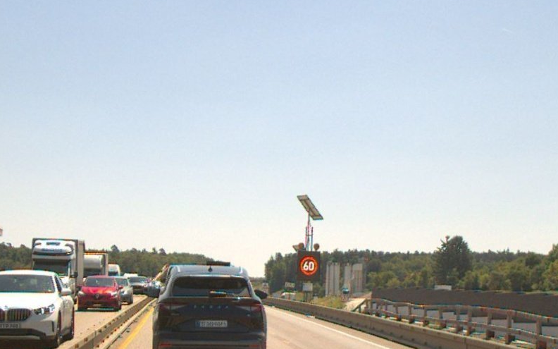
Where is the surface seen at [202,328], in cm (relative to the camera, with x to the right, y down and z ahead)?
(-113, 218, 1670)

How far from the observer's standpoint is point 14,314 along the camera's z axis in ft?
73.3

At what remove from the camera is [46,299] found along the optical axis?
905 inches

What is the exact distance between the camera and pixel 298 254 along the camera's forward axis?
6590 cm

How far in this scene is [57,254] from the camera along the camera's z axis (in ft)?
184

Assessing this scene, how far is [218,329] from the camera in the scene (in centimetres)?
1672

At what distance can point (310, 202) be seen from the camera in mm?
66818

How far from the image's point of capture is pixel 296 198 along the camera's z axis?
67.3m

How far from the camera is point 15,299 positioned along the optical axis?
74.7 ft

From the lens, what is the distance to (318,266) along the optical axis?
217ft
